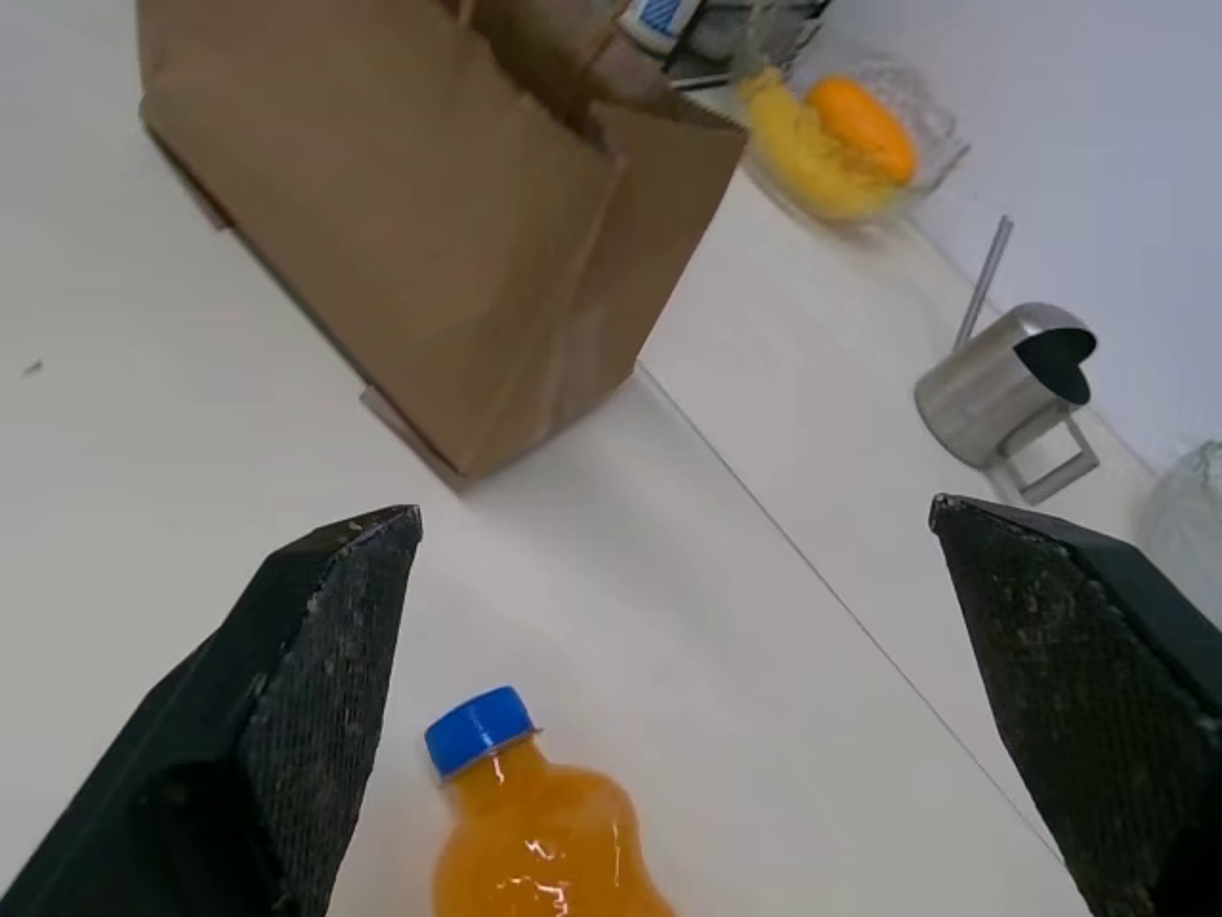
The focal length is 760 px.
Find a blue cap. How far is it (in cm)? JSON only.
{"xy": [474, 730], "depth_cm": 19.1}
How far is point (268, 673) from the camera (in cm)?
6.2
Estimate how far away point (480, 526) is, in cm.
28.2
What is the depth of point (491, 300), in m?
0.233
